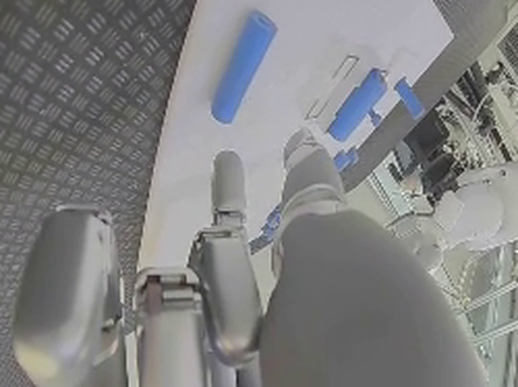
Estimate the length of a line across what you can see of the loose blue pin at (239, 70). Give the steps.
Actual size ≈ 5.6 cm
Edge pixels: (217, 119), (265, 16)
Apparent size = √((265 - 217)² + (119 - 16)²) = 114 px
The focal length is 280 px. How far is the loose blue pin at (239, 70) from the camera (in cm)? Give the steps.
Depth = focal length · actual size / apparent size = 280 · 5.6 / 114 = 13.8 cm
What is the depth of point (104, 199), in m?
0.161
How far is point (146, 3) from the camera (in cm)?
9.3
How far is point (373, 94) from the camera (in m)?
0.235
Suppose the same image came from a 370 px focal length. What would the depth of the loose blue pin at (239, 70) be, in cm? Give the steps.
Depth = focal length · actual size / apparent size = 370 · 5.6 / 114 = 18.2 cm
